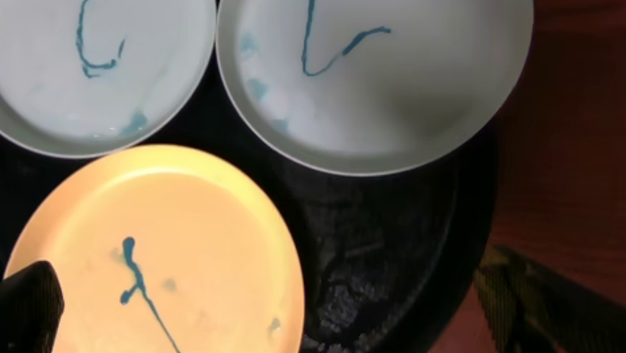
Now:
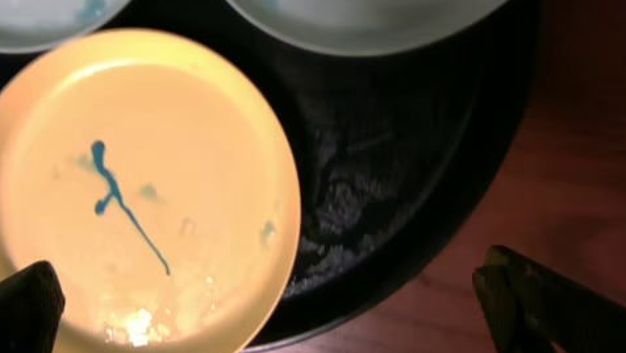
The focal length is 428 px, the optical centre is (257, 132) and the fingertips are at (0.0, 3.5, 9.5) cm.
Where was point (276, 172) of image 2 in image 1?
[283, 273]
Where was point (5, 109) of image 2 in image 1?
[53, 206]
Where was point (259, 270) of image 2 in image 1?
out of view
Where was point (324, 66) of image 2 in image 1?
[325, 182]
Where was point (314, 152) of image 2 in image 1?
[316, 256]
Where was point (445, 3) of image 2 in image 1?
[427, 133]
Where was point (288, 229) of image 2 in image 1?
[293, 326]
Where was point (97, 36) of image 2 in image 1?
[138, 148]
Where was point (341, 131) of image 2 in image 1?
[339, 238]
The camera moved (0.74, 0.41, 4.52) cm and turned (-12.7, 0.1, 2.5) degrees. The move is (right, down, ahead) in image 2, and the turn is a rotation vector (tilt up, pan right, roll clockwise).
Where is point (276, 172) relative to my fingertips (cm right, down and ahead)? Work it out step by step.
Same point in image 1: (283, 273)
Lens distortion: small
Corrected for the turn = (283, 273) rotated by (12.7, -0.1, -2.5) degrees = (285, 172)
Disparity in x = 285 − 276 = 9 px, too small to triangulate
Depth by eye ≈ 22.0 cm
Right of the camera = (x − centre x) × depth / focal length = (276 − 257) × 22.0 / 428 = 1.0 cm
Down from the camera = (y − centre y) × depth / focal length = (172 − 132) × 22.0 / 428 = 2.1 cm
Offset = (right, down, depth) − fingertips = (1.0, 2.1, 22.0) − (0.0, 3.5, 9.5) = (1.0, -1.4, 12.5) cm
Would the fingertips close on that exact spot? no
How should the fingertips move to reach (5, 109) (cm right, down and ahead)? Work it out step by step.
Same point in image 1: (53, 206)
Lens distortion: small
Corrected for the turn = (53, 206) rotated by (12.7, -0.1, -2.5) degrees = (57, 119)
Disparity in x = 57 − 5 = 52 px
Pixels from centre = 57 − 257 = -200 px
Depth = (focal length × move right − pixels from centre × move ahead) / disparity = (428 × 0.74 − (-200) × 4.52) / 52 = (316.72 − (-904)) / 52 = 1220.72 / 52 = 23.5 cm
Right of the camera ≈ -14.0 cm
Down from the camera ≈ -1.2 cm
Offset = (right, down, depth) − fingertips = (-14.0, -1.2, 23.5) − (0.0, 3.5, 9.5) = (-14.0, -4.7, 14.0) cm
Would the fingertips close on that exact spot? no
